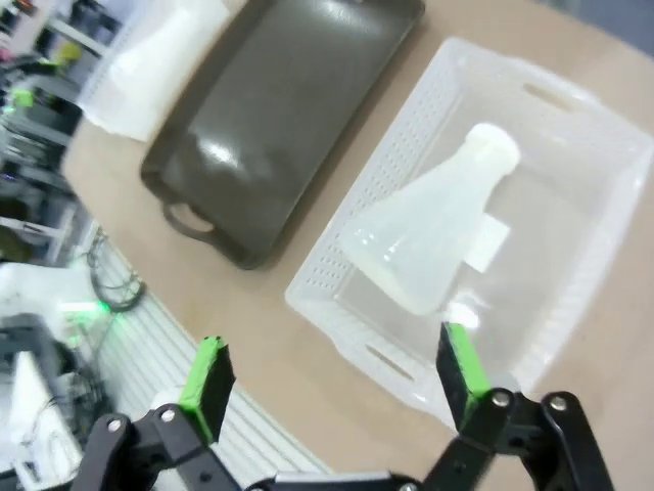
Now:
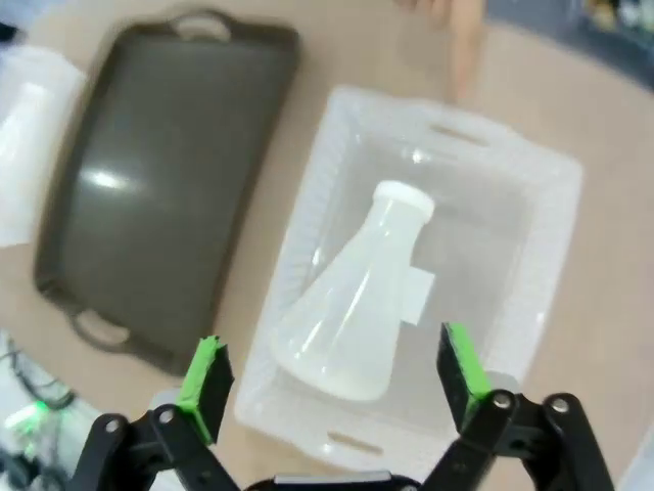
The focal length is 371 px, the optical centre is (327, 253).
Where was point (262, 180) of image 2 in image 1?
[371, 116]
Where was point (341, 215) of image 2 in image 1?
[435, 156]
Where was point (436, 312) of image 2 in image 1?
[503, 265]
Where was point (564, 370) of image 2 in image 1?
[617, 364]
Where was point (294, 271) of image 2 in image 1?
[380, 186]
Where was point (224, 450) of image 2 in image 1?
[261, 360]
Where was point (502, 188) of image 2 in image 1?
[585, 163]
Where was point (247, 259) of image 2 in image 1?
[341, 179]
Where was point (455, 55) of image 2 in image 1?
[558, 45]
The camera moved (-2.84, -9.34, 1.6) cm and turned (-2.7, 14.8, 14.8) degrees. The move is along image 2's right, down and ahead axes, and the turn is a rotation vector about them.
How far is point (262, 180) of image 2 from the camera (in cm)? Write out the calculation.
Same point in image 1: (371, 116)
Lens distortion: too large to triangulate
Estimated depth: about 37.0 cm
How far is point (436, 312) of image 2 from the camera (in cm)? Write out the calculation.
Same point in image 1: (503, 265)
Lens distortion: too large to triangulate
Estimated depth: about 33.7 cm
